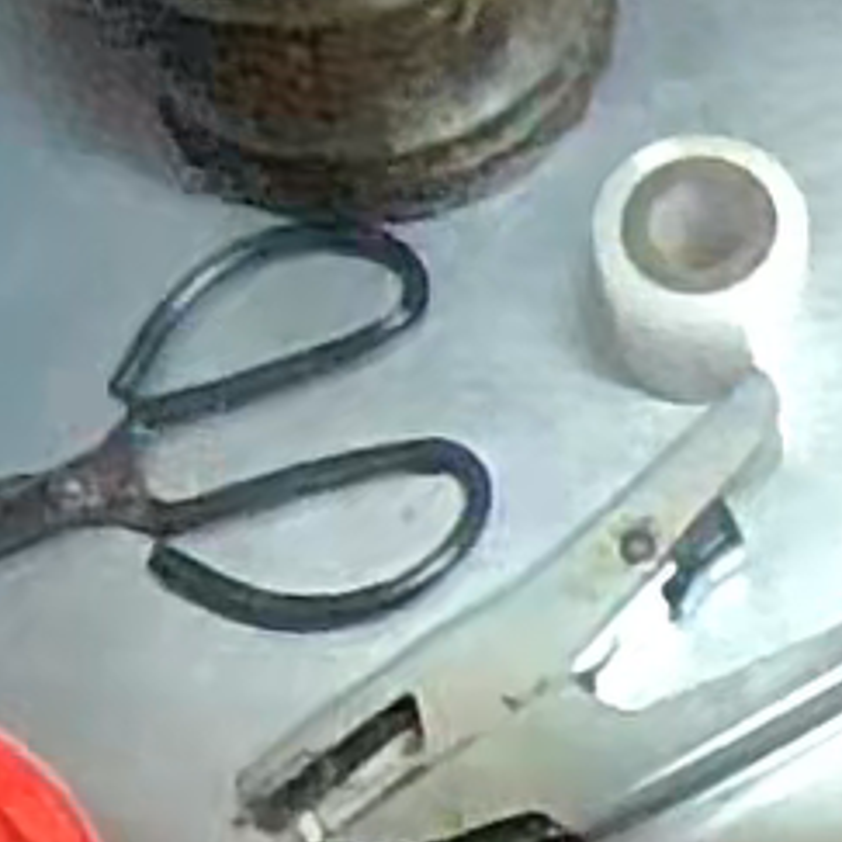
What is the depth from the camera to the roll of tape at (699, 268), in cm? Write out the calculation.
Edges: (699, 134), (699, 403)
True span across the view ≈ 7.0 cm
Span in pixels = 403 − 134 = 269 px
Focal length ≈ 2140 px
Depth = focal length × true span ÷ span in pixels = 2140 × 7.0 ÷ 269 = 55.7 cm
